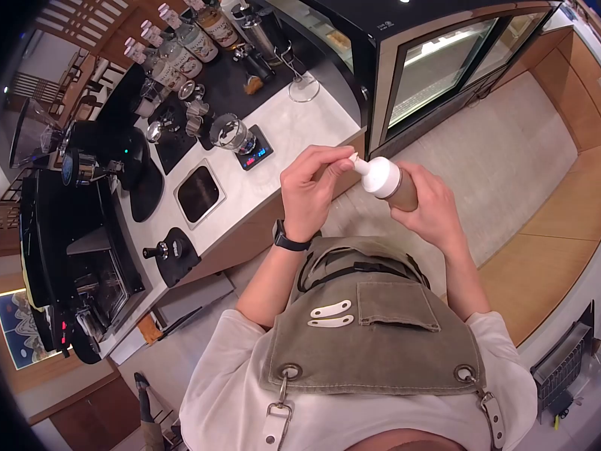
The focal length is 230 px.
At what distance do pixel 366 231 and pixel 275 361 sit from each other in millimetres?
1302

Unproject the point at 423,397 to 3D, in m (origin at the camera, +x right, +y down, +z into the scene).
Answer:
(0.107, 0.158, 0.144)

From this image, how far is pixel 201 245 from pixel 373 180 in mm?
555

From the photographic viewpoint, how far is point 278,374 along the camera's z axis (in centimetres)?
19.8

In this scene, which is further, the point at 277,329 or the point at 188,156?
the point at 188,156

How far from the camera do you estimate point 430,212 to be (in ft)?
0.966

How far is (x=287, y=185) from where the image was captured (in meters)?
0.286

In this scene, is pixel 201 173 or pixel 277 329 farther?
pixel 201 173

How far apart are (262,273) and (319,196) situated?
16.0cm

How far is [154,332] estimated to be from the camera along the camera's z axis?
87.6 cm

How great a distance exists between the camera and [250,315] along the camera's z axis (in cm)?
37.3

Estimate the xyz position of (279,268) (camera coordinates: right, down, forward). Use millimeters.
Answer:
(-34, 66, 353)

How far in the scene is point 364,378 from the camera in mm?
173

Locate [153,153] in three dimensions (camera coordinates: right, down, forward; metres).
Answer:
(-0.557, -0.267, 0.708)

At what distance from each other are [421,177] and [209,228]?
0.570 metres

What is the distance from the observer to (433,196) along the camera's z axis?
0.291m

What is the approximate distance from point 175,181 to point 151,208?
151mm

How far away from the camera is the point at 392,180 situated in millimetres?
291

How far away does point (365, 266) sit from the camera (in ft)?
1.367

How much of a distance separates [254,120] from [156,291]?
0.693m

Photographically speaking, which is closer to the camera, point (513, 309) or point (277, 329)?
point (277, 329)
